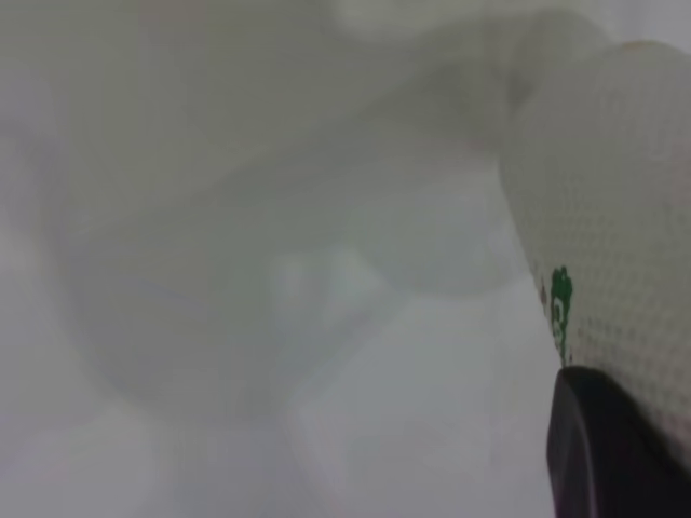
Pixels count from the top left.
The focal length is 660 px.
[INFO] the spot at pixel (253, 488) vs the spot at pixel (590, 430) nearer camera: The spot at pixel (590, 430).
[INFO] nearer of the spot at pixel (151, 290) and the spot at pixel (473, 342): The spot at pixel (151, 290).
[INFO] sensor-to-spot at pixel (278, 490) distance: 0.29m.
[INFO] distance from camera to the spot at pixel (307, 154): 0.22m.
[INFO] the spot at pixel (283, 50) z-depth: 0.20m.
